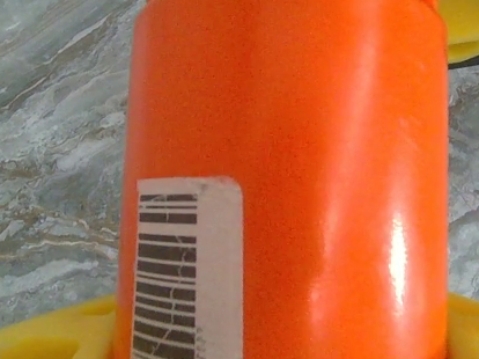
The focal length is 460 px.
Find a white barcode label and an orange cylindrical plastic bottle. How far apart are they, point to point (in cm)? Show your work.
White barcode label: at (188, 317), depth ≈ 5.7 cm
Orange cylindrical plastic bottle: at (288, 74), depth ≈ 5.7 cm
Gap in the image plane ≈ 3.3 cm
Depth gap = 5.7 - 5.7 = 0.0 cm
Total distance = √(gap in the image plane² + depth gap²) = √(3.3² + 0.0²) = 3.3 cm
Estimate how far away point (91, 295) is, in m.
0.245
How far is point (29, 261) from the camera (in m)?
0.255
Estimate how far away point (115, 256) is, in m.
0.259
